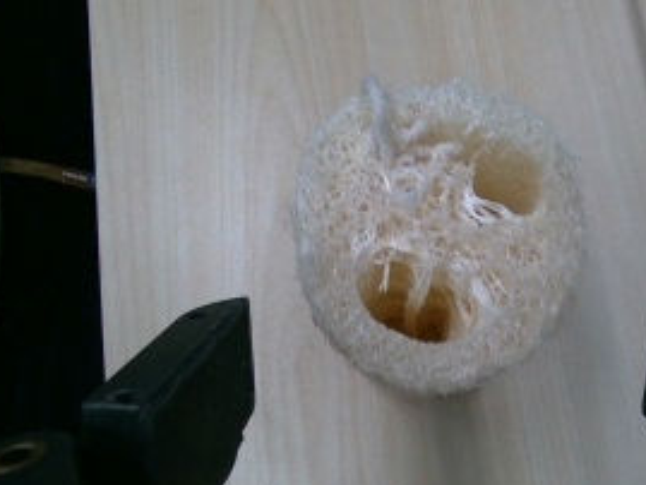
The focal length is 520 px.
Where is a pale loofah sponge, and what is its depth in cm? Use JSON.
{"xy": [438, 217], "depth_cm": 10.2}
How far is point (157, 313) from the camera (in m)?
0.182
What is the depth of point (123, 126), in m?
0.196
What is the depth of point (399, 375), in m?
0.100
